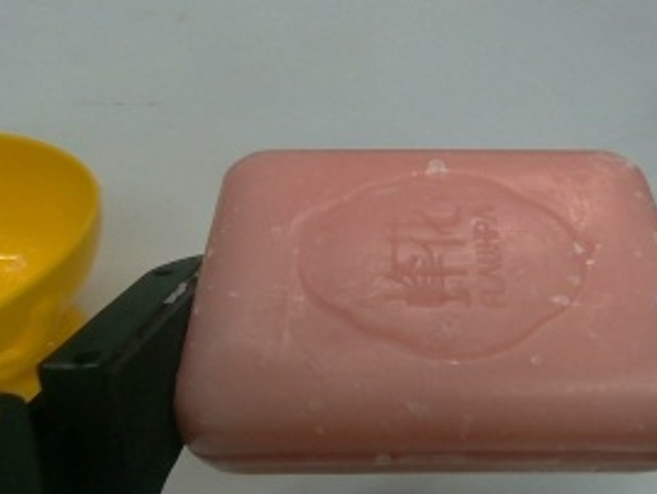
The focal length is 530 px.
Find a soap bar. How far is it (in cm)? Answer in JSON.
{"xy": [443, 324], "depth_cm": 6.7}
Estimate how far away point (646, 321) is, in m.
0.068
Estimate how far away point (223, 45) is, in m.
0.269
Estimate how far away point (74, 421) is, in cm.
6.1
